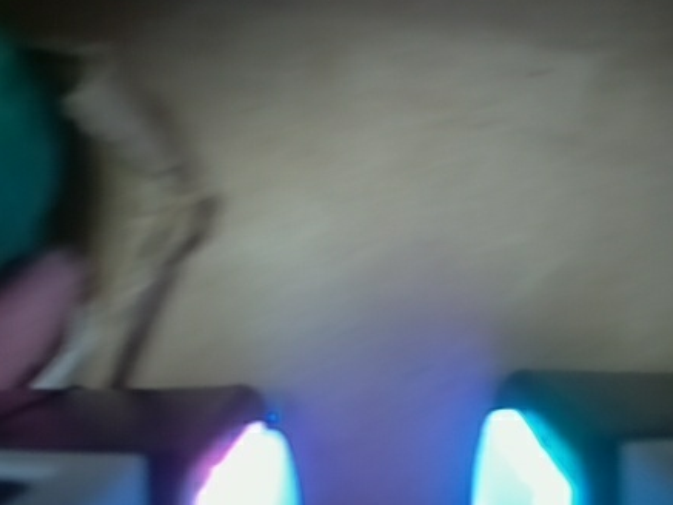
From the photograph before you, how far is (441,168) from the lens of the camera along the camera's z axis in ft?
0.207

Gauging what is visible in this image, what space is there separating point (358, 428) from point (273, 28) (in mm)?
52

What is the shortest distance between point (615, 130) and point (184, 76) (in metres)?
0.055

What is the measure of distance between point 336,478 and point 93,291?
38 millimetres

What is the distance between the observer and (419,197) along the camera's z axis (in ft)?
0.208

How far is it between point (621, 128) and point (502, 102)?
0.049ft

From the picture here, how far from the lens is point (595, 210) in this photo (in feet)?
0.197

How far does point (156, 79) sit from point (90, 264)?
0.025m

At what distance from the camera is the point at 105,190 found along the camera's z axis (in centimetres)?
6.3

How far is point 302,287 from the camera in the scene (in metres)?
0.064

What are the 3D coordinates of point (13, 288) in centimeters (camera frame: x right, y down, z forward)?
(-3.7, 0.4, 5.7)

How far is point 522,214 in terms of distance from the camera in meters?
0.061

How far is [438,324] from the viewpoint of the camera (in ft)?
0.203

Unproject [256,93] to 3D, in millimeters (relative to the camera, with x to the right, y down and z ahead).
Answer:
(-11, -21, 66)

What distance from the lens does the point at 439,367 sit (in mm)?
61

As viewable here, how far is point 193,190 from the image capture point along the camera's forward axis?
0.065m

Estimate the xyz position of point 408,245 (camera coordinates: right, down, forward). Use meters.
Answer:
(0.009, -0.001, 0.063)

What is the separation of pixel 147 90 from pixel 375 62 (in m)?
0.030
